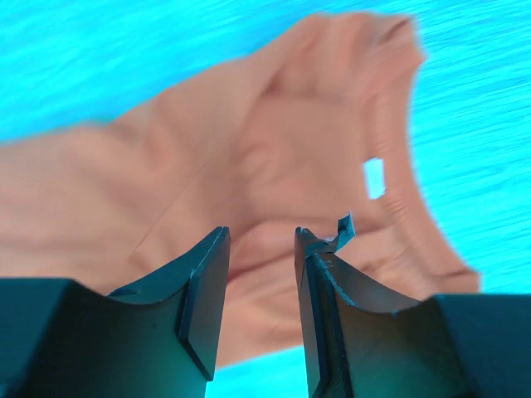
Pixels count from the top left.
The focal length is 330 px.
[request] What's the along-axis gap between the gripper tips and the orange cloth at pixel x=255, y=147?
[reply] 0.104 m
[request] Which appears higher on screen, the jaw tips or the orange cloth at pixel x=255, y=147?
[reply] the orange cloth at pixel x=255, y=147
